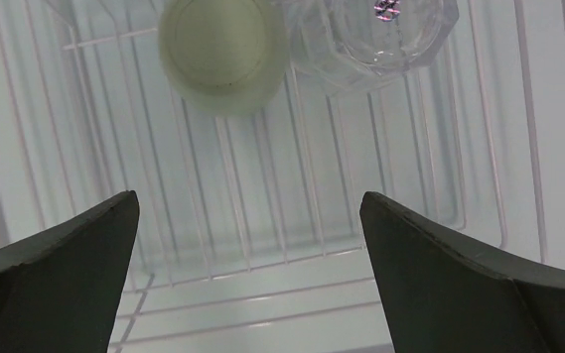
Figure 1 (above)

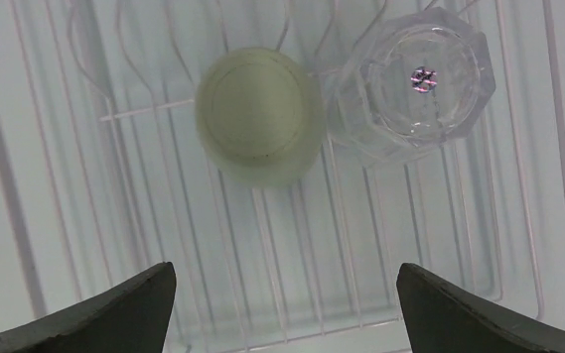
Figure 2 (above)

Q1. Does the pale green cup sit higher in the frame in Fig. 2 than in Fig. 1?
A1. No

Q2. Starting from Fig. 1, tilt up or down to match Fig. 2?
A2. Up

